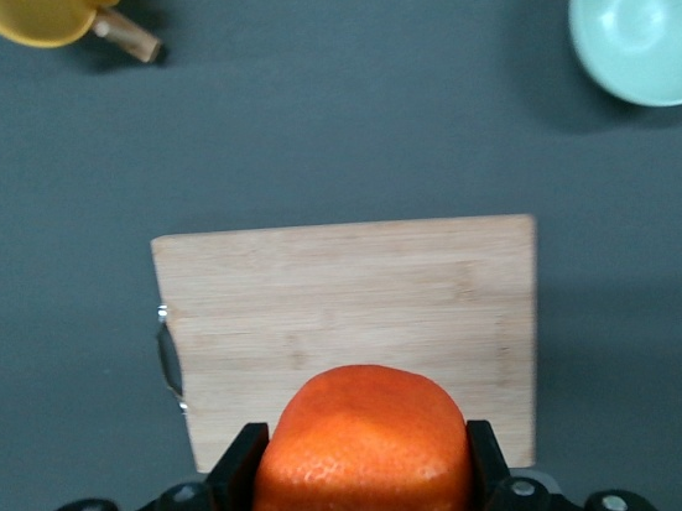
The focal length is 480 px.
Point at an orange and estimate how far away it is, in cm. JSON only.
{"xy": [363, 483], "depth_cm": 12.6}
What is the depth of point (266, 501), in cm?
12.9
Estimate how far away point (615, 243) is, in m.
0.409
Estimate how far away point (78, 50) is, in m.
0.394
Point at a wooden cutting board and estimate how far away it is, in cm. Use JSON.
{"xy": [272, 307], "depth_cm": 42.8}
